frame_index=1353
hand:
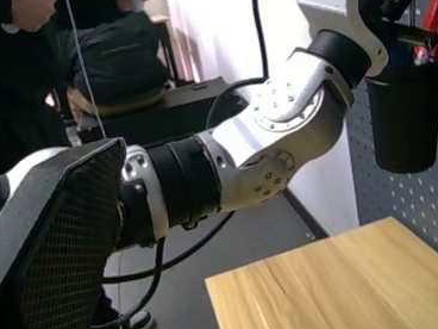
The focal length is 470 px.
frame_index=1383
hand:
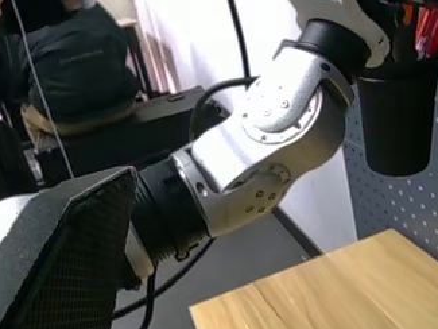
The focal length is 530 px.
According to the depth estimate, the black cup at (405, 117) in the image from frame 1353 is forty-three centimetres from the camera.
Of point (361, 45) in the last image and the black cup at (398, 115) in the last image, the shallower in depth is point (361, 45) in the last image.
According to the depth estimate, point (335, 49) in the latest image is thirty-two centimetres from the camera.
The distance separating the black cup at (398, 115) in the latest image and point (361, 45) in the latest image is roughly fourteen centimetres.
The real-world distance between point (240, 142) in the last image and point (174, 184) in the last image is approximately five centimetres.
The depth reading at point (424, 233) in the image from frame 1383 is sixty-seven centimetres.
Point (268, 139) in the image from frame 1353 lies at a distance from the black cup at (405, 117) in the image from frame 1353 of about eighteen centimetres.
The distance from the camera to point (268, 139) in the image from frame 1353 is thirty-two centimetres.
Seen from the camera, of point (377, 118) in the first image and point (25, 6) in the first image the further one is point (25, 6) in the first image.
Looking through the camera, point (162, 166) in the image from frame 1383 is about thirty-three centimetres away.
